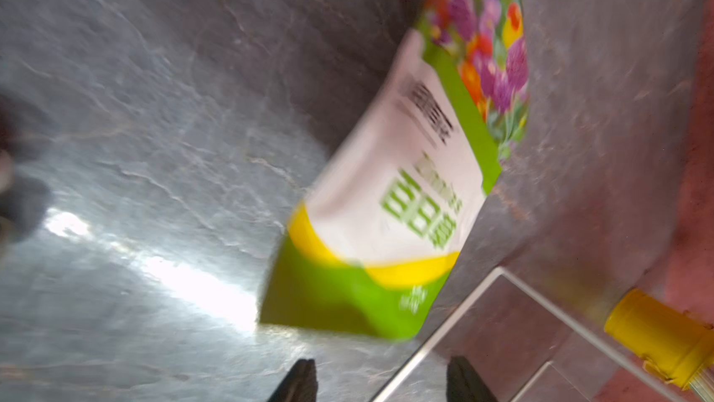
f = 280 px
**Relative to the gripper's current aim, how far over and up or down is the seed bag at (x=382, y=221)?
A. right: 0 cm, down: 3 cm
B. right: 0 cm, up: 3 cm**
B

